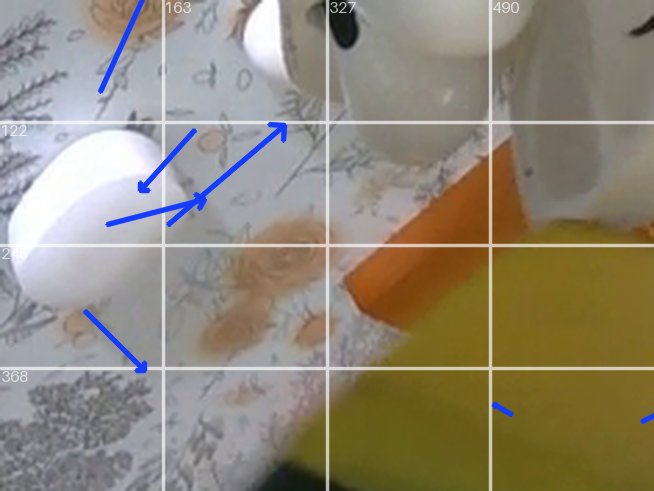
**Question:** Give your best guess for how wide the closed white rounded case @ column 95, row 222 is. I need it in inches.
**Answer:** Approximately 2.2 inches

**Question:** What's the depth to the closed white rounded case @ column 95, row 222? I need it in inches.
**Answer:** Approximately 12.3 inches

